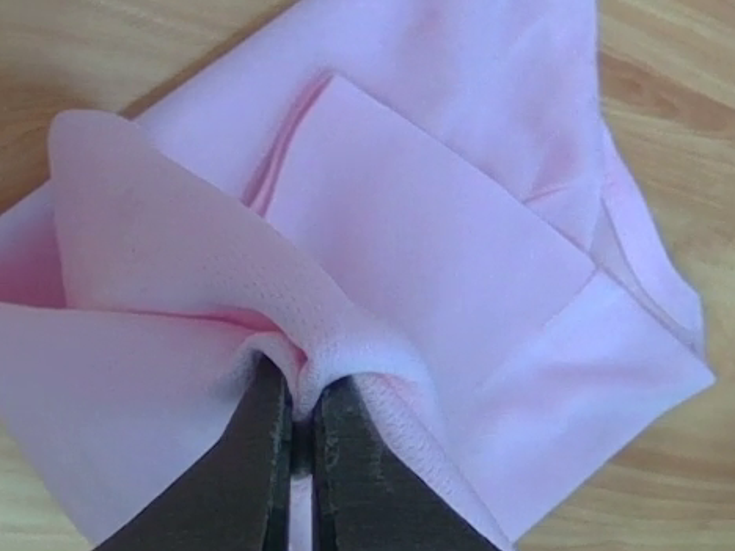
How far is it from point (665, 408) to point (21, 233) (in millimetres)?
268

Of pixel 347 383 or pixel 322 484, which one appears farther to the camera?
pixel 347 383

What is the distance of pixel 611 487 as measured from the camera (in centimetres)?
43.4

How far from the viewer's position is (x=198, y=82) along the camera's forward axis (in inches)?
11.29

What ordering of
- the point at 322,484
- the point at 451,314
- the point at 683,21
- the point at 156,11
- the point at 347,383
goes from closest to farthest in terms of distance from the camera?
the point at 322,484 → the point at 347,383 → the point at 156,11 → the point at 451,314 → the point at 683,21

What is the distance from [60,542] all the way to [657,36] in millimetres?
271

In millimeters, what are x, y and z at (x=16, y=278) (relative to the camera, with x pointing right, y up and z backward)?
(-94, -1, -267)

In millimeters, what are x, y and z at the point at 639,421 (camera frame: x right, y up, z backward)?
(107, -58, -414)

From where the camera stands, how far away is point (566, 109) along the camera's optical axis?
35.3 centimetres

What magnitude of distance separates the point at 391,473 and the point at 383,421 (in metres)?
0.024

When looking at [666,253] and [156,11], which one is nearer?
[156,11]

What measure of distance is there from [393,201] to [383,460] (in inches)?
9.12

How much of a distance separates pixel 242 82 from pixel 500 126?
9.5 cm

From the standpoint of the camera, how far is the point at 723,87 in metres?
0.402

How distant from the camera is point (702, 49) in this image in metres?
0.390

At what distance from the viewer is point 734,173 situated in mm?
419

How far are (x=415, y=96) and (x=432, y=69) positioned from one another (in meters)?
0.010

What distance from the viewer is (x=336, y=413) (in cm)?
11.8

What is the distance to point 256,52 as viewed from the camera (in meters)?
0.294

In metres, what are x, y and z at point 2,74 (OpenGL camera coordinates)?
(-0.097, 0.053, -0.263)

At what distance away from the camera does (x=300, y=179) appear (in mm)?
313

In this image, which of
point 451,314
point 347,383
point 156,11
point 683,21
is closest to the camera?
point 347,383
